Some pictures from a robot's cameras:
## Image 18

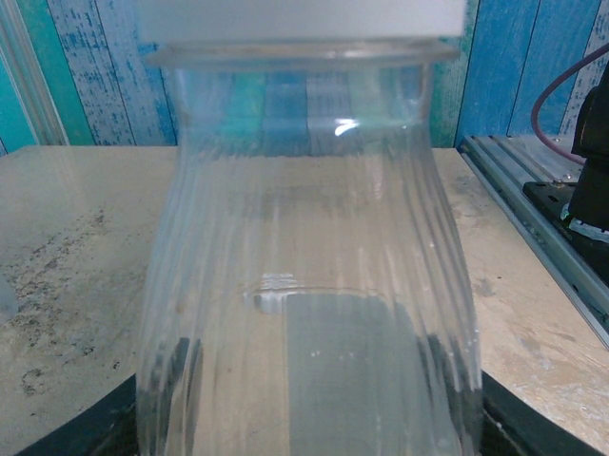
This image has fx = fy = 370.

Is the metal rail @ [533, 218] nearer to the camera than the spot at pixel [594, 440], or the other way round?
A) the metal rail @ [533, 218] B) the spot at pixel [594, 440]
B)
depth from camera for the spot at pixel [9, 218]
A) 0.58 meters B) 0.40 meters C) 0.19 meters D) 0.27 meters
B)
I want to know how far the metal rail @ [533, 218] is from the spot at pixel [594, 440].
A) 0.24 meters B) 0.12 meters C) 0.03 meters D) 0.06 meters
A)
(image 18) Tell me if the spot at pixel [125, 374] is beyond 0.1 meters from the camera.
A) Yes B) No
A)
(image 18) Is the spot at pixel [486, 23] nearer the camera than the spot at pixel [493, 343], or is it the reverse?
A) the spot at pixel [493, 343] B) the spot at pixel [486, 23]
A)
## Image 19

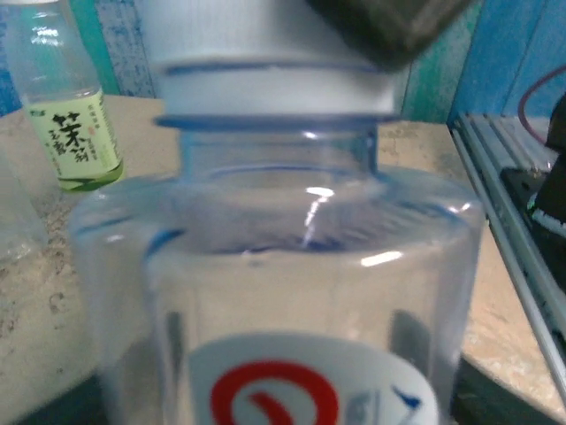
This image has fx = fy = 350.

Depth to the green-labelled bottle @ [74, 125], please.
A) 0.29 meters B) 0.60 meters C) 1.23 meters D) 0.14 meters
A)
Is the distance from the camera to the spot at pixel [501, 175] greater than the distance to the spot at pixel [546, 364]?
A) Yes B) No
A)
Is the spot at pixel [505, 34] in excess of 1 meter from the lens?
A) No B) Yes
A)
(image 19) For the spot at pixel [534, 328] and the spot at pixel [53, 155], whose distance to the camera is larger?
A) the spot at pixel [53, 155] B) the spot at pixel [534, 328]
A)
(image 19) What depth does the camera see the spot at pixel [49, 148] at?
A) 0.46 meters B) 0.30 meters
B)
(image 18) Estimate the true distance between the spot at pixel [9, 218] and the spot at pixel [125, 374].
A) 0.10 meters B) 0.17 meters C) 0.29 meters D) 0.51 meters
C)
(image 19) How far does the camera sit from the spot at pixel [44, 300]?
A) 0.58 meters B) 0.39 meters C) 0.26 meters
C)
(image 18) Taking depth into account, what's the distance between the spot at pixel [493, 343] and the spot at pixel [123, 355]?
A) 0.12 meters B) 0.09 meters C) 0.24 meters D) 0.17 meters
C)
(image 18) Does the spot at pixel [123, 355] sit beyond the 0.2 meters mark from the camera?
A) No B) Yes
B)
